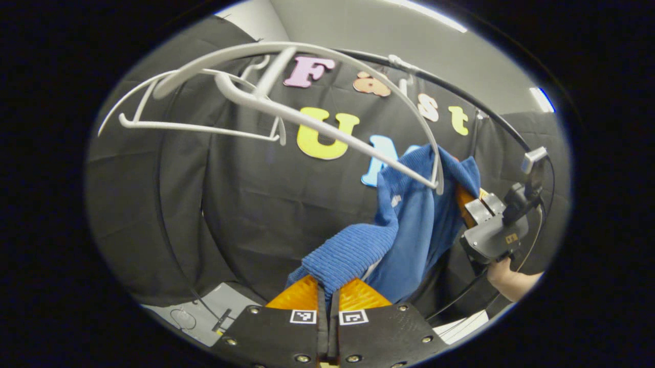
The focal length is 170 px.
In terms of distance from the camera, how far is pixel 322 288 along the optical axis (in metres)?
0.094

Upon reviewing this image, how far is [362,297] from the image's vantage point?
81 millimetres

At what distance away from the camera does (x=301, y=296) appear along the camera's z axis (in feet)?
0.268

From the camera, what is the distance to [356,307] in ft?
0.228

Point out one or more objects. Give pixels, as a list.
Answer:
- white hanger (327,127)
- blue garment (410,225)
- black cloth wall (245,194)
- floor (218,307)

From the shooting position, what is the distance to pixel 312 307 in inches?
2.77

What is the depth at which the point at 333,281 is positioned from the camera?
3.63 inches
